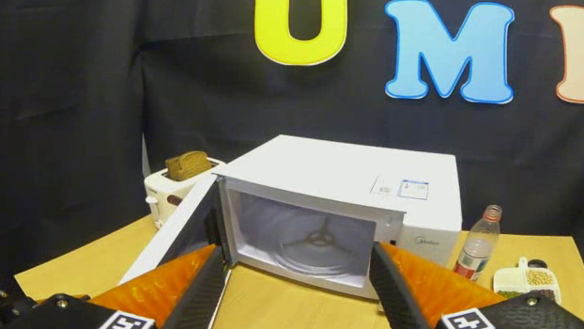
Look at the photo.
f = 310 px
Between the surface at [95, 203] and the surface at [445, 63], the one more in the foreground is the surface at [445, 63].
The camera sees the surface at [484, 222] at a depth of 43.3 centimeters.
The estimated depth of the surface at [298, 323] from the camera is 43.9 centimeters.
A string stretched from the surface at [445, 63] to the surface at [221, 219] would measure 65.3 centimeters.
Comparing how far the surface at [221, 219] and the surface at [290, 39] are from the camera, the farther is the surface at [290, 39].
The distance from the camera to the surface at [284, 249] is 56.0 centimeters.
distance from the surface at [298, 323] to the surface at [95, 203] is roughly 114.6 centimeters
